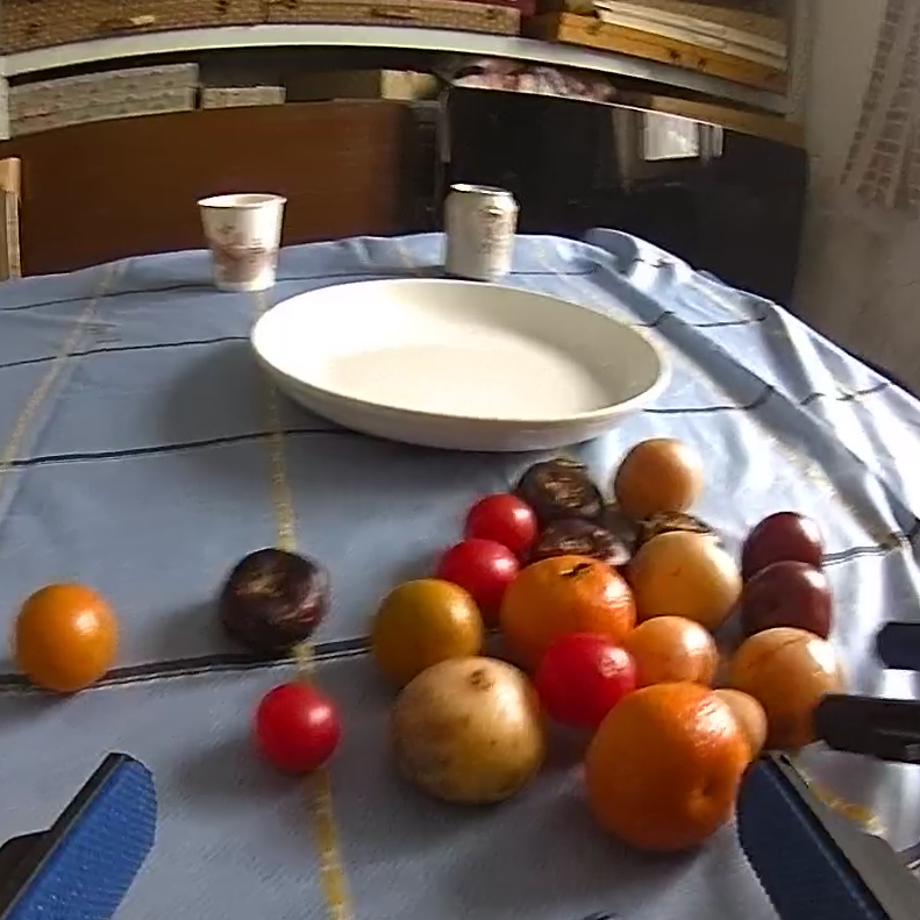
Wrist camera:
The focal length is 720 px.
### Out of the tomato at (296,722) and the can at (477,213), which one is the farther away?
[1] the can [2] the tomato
[1] the can

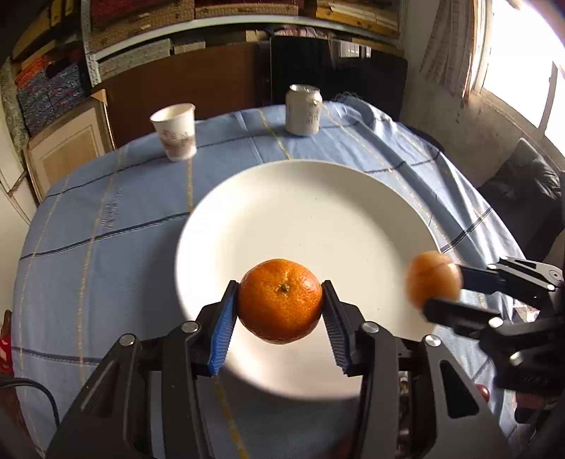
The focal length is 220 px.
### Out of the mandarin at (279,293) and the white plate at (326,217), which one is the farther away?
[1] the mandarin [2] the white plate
[2] the white plate

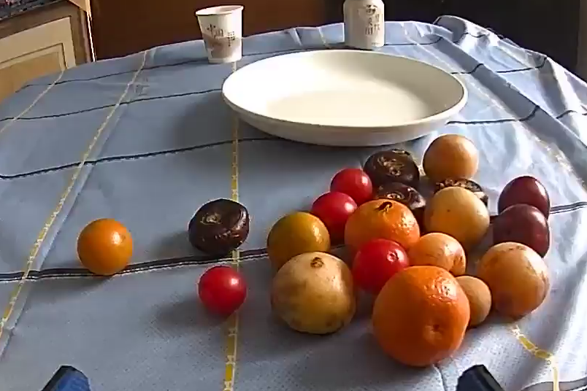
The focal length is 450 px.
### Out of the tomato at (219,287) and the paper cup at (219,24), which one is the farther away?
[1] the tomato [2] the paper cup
[2] the paper cup

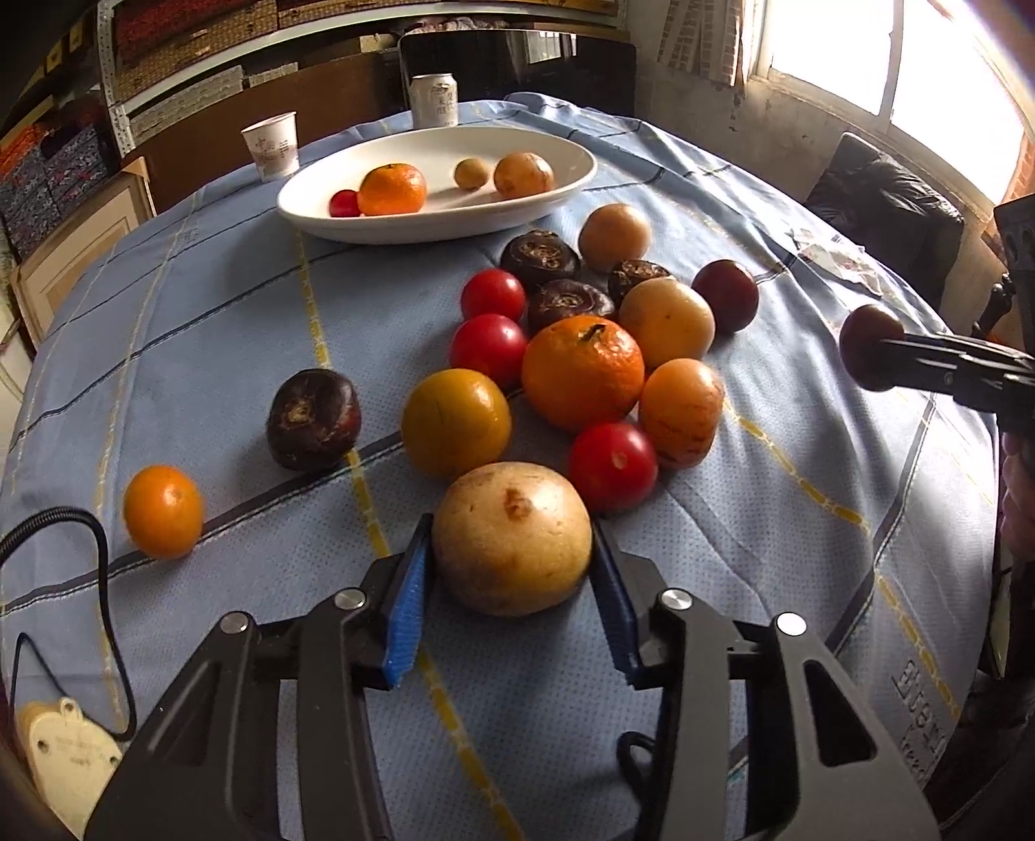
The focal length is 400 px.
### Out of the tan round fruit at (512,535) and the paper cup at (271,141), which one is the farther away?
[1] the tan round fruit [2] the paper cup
[2] the paper cup

